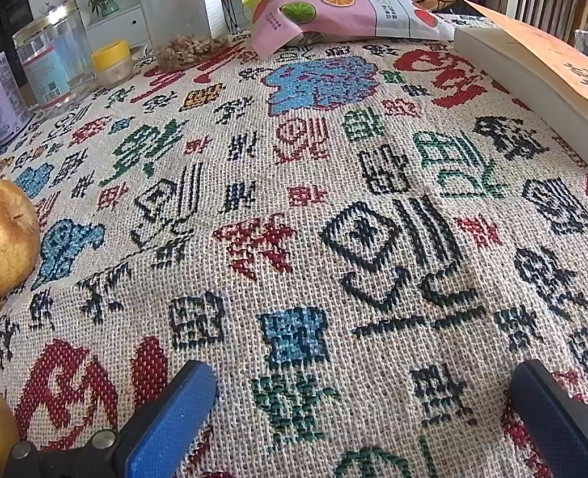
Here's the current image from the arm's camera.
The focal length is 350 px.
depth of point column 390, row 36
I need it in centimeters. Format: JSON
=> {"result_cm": 28.1}
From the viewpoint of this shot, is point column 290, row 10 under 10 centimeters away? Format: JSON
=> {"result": false}
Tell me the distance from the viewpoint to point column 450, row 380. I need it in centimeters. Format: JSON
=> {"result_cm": 9.7}
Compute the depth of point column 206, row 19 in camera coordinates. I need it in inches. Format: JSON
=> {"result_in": 11.6}
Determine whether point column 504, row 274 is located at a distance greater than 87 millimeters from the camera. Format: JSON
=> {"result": true}
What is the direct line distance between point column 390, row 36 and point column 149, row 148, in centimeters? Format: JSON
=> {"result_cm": 23.2}
